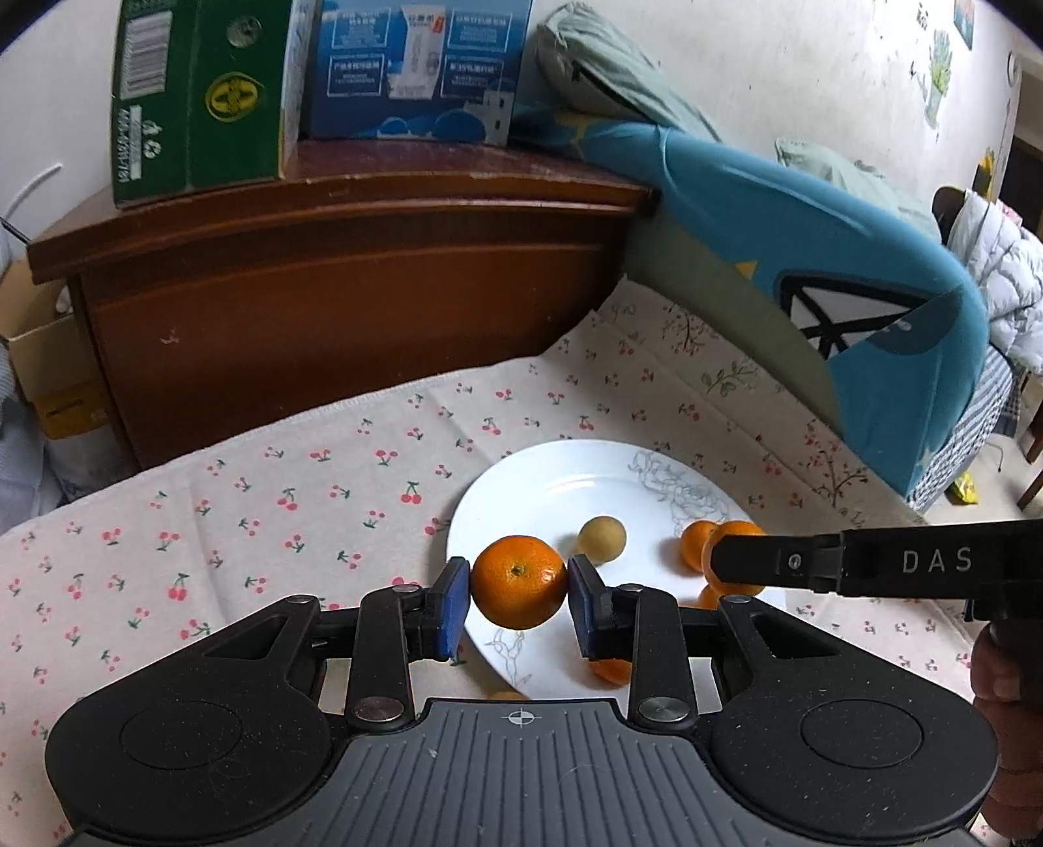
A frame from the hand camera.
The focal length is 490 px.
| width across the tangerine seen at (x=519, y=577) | 3 cm |
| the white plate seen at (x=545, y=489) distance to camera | 31 cm |
